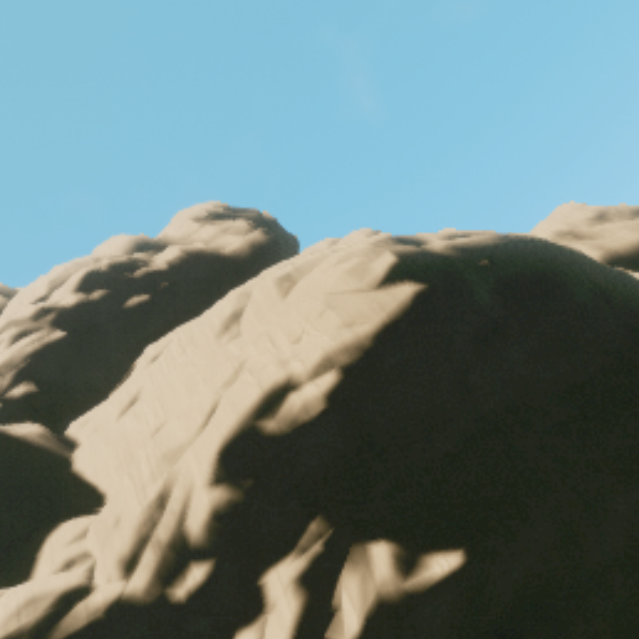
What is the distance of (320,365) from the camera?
1477 inches

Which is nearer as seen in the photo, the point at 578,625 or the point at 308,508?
the point at 578,625

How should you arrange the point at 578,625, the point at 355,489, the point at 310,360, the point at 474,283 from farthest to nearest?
the point at 474,283, the point at 310,360, the point at 355,489, the point at 578,625

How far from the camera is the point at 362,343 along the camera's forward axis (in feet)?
124

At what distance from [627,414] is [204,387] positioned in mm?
21531

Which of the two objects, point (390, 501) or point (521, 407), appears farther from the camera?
point (521, 407)

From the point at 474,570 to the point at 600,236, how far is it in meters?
54.4

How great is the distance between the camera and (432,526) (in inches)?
1341

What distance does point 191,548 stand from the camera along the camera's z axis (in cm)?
3613

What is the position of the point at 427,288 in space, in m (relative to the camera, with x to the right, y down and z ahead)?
(5.60, -1.87, 41.33)

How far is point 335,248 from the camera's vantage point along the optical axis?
47.3 m

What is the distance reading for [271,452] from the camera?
36437 mm

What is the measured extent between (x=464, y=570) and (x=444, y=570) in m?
0.82

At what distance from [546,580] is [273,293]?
20.4 meters

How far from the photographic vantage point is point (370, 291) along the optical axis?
41.3 metres

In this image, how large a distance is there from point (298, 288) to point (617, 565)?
20.6 m

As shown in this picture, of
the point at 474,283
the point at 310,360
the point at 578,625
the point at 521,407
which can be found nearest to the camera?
the point at 578,625

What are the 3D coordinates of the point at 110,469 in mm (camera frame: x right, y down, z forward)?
(-11077, 7549, 43781)

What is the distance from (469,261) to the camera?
45.6 metres

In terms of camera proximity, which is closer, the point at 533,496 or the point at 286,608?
the point at 286,608

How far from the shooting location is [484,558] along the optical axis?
32.7 metres

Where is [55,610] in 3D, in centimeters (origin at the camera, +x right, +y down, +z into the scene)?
(-1108, 1186, 3570)

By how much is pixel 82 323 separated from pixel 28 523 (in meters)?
17.6
